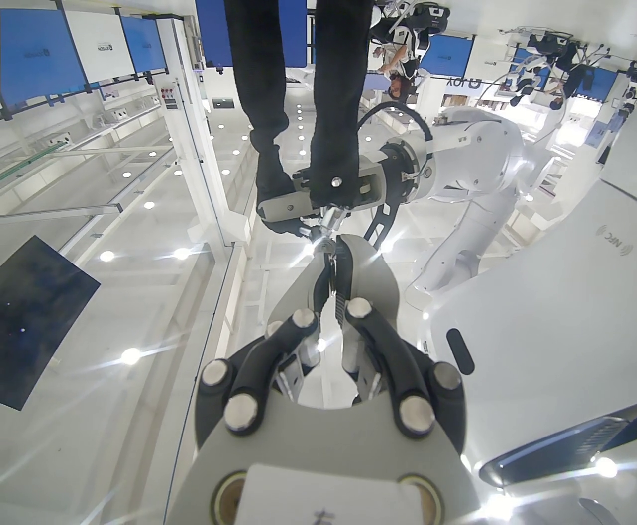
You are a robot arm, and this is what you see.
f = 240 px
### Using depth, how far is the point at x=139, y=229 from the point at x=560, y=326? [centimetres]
About 519.4 cm.

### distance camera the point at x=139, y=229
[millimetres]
About 4036 mm.

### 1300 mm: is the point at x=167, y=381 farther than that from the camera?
Yes.

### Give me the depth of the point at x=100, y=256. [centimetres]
About 353.6 cm.

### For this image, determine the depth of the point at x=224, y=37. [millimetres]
About 877 mm.

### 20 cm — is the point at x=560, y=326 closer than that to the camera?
No.

